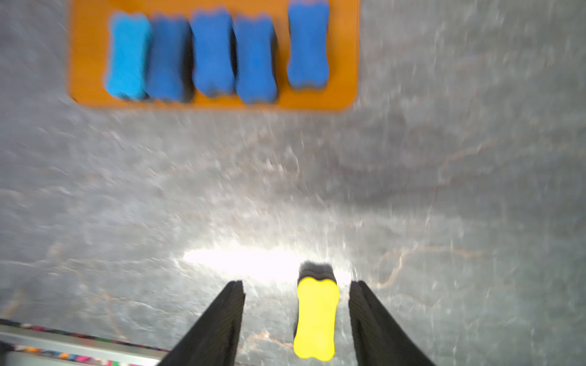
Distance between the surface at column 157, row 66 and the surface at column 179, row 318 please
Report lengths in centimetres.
23.5 centimetres.
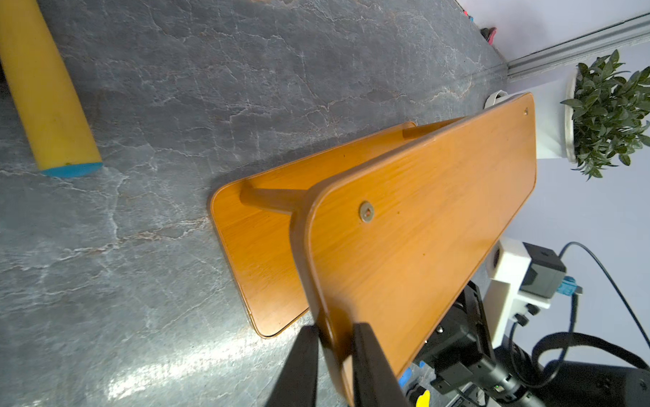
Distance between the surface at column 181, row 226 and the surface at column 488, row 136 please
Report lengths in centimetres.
23.4 centimetres.
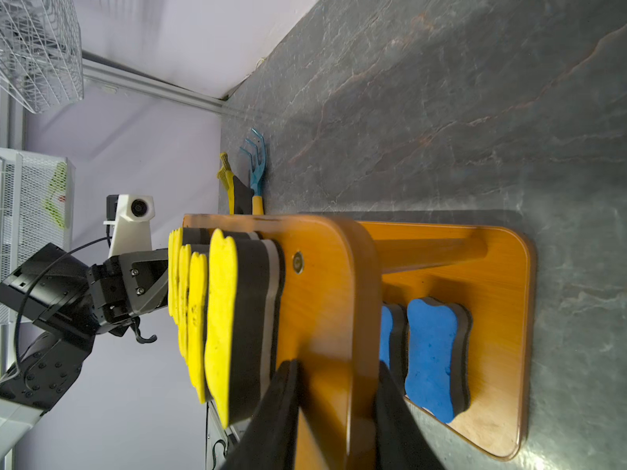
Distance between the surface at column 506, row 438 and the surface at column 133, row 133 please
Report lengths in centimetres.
82.6 centimetres.
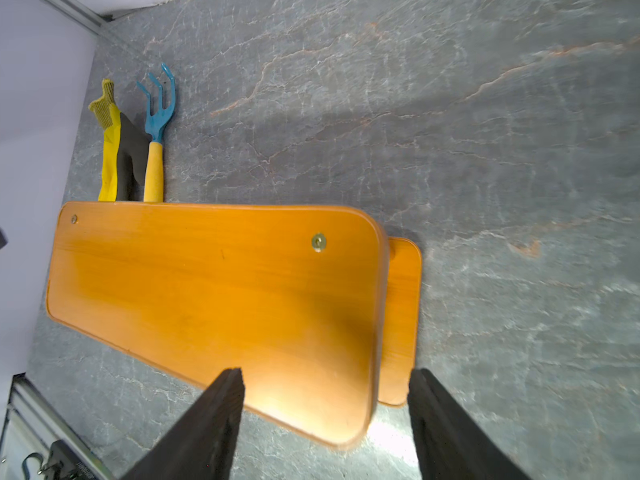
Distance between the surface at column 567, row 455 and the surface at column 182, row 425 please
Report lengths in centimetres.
25.6 centimetres.
